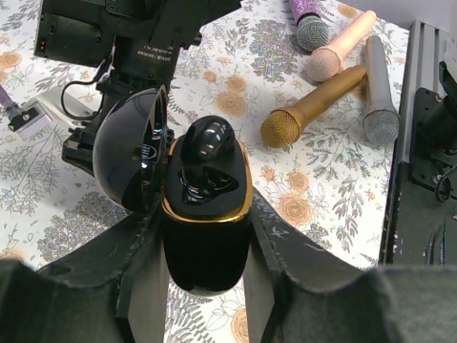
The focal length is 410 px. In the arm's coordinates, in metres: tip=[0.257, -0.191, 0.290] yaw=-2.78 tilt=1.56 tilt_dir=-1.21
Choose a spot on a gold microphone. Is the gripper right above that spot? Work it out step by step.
Gold microphone: pixel (286, 121)
Going straight down, the gripper lands at: (205, 194)
Offset right in the image ≈ 0.136 m
Offset up in the image ≈ 0.261 m
Image right, in the arm's axes = (cos(yaw), sin(yaw)) = (cos(-2.78), sin(-2.78)) = (-0.935, -0.354)
Image up, in the arm's axes = (-sin(yaw), cos(yaw)) = (0.354, -0.935)
Move = offset right × image right + offset up × image up = 0.136 × (-0.935, -0.354) + 0.261 × (0.354, -0.935) = (-0.035, -0.292) m
New position = tip + move = (0.257, -0.191) + (-0.035, -0.292) = (0.222, -0.483) m
Length of the move = √((-0.035)² + (-0.292)²) = 0.294 m
Lined up (within 0.02 m)? 0.294 ≥ 0.02, so no
